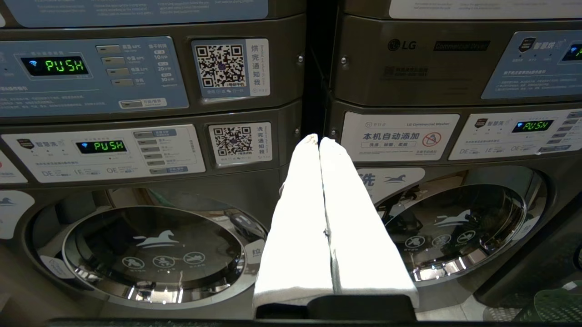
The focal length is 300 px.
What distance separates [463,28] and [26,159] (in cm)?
69.6

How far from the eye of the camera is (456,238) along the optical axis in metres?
0.826

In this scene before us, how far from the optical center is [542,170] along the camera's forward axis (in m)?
0.634

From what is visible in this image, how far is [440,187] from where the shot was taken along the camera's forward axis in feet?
2.133

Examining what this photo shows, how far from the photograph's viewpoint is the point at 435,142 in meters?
0.542

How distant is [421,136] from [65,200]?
0.694 metres

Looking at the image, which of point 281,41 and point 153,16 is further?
point 281,41

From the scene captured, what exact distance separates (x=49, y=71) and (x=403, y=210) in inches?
27.62

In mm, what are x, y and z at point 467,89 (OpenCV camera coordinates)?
(281, -121, 464)

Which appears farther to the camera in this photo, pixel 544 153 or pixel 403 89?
pixel 544 153

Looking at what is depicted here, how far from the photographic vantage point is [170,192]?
58.4 centimetres

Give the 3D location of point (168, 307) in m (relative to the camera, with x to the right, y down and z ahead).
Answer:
(-0.359, 0.420, 0.874)

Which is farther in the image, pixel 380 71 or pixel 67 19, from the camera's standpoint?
pixel 380 71

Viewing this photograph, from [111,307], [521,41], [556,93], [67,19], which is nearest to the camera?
[67,19]

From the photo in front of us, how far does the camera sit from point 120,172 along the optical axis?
1.701 ft

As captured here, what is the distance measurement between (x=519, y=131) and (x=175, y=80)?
1.956ft

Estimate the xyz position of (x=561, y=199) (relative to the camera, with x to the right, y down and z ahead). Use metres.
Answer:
(0.694, 0.086, 0.748)

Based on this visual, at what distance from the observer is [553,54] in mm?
432

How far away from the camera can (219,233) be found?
712mm

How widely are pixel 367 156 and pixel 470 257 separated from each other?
2.033 ft

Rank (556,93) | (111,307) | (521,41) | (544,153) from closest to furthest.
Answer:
1. (521,41)
2. (556,93)
3. (544,153)
4. (111,307)

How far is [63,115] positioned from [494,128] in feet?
2.304

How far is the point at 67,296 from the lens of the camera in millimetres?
890
